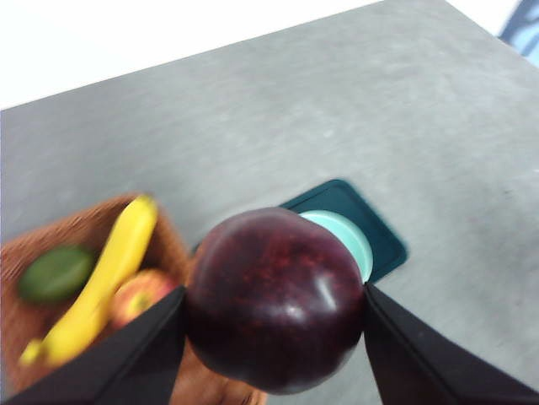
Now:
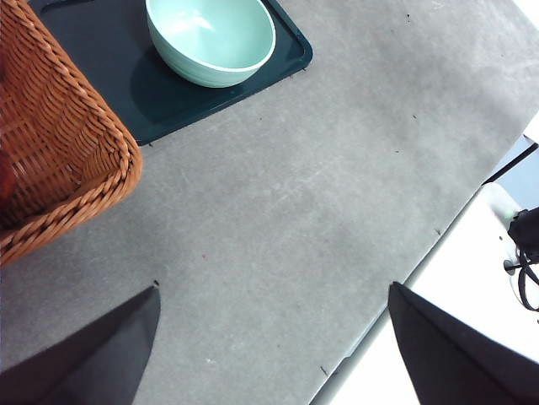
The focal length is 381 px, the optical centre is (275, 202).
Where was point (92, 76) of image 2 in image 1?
hidden
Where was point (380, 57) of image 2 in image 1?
[477, 243]
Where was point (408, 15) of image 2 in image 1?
[506, 192]
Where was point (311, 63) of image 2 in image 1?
[407, 261]
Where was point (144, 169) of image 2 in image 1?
hidden
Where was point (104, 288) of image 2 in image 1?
out of view
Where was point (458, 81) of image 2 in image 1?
out of view
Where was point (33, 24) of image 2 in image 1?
hidden
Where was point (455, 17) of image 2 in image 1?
out of view
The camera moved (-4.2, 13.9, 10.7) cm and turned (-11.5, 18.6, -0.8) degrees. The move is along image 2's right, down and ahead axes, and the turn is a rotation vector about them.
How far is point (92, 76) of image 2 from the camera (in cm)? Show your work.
Same point in image 1: hidden, so can't triangulate
Depth ≈ 33.8 cm
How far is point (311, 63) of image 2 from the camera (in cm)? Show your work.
Same point in image 1: (407, 261)
Lens distortion: small
Without the rotation = (407, 261) rotated by (11.5, -18.6, 0.8) degrees = (277, 183)
Parallax in y = 183 - 63 = 120 px
Pixels from centre = 183 - 202 = -19 px
Depth = (focal length · move down - pixels from centre · move ahead) / parallax = (381 · 13.9 - (-19) · 10.7) / 120 = (5295.9 - (-203.3)) / 120 = 5499.2 / 120 = 45.8 cm
